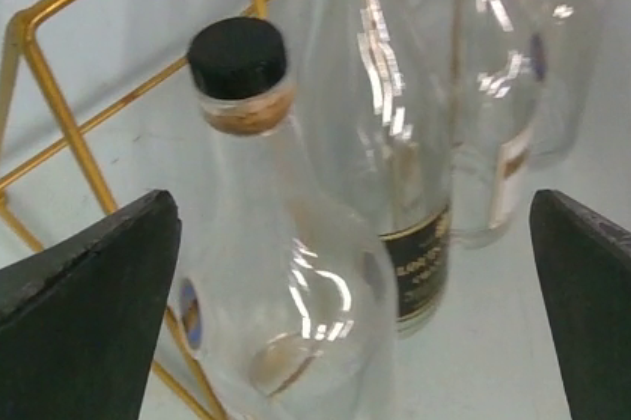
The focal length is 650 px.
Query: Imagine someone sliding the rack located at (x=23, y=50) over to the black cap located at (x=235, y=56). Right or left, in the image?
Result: right
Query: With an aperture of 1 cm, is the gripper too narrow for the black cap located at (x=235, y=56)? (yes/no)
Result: Yes
